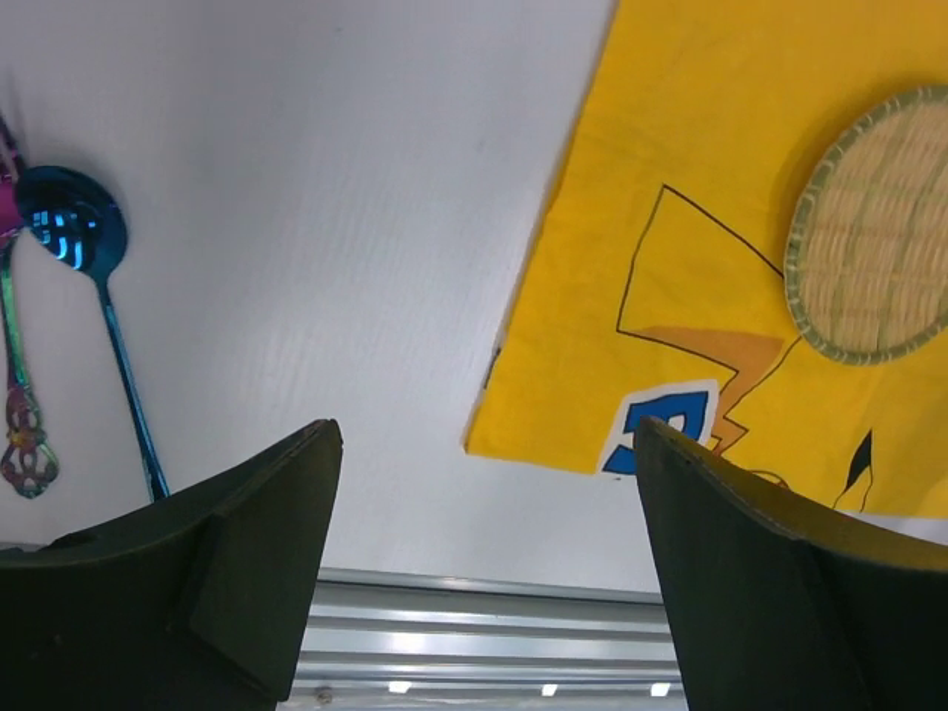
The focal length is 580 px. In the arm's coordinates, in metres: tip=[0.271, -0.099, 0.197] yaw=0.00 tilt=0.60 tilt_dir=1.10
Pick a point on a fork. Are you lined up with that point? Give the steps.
Fork: pixel (12, 356)
Spot straight below the gripper: (388, 284)
Offset right in the image ≈ -0.184 m
Offset up in the image ≈ -0.022 m
Image right, in the arm's axes = (cos(yaw), sin(yaw)) = (cos(0.00), sin(0.00)) = (1.000, 0.000)
Image up, in the arm's axes = (-sin(yaw), cos(yaw)) = (0.000, 1.000)
Move = offset right × image right + offset up × image up = -0.184 × (1.000, 0.000) + (-0.022) × (0.000, 1.000) = (-0.184, -0.022) m
New position = tip + move = (0.271, -0.099) + (-0.184, -0.022) = (0.087, -0.121) m
Distance to move = √((-0.184)² + (-0.022)²) = 0.185 m
Lined up (within 0.02 m)? 0.185 ≥ 0.02, so no
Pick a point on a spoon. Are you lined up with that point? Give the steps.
Spoon: pixel (111, 341)
Spot straight below the gripper: (388, 284)
Offset right in the image ≈ -0.140 m
Offset up in the image ≈ -0.019 m
Image right, in the arm's axes = (cos(yaw), sin(yaw)) = (cos(0.00), sin(0.00)) = (1.000, 0.000)
Image up, in the arm's axes = (-sin(yaw), cos(yaw)) = (0.000, 1.000)
Move = offset right × image right + offset up × image up = -0.140 × (1.000, 0.000) + (-0.019) × (0.000, 1.000) = (-0.140, -0.019) m
New position = tip + move = (0.271, -0.099) + (-0.140, -0.019) = (0.131, -0.118) m
Distance to move = √((-0.140)² + (-0.019)²) = 0.141 m
Lined up (within 0.02 m)? 0.141 ≥ 0.02, so no
